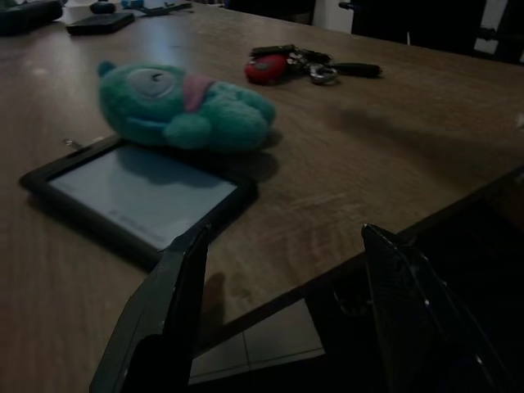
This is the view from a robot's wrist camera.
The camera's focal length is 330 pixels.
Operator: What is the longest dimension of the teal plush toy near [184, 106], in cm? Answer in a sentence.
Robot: Physically, the teal plush toy near [184, 106] is about 10.0 cm in length.
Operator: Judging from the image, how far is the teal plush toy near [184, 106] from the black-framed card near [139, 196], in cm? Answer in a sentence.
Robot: The distance separating the teal plush toy near [184, 106] and the black-framed card near [139, 196] is roughly 5.4 cm.
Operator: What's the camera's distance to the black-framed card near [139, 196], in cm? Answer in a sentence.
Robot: In camera coordinates, the black-framed card near [139, 196] has a depth of 15.9 cm.
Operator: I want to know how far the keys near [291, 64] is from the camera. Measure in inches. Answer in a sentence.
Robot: The keys near [291, 64] is at a depth of 13.0 in.
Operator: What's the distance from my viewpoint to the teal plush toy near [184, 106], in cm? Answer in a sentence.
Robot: In camera coordinates, the teal plush toy near [184, 106] has a depth of 17.6 cm.
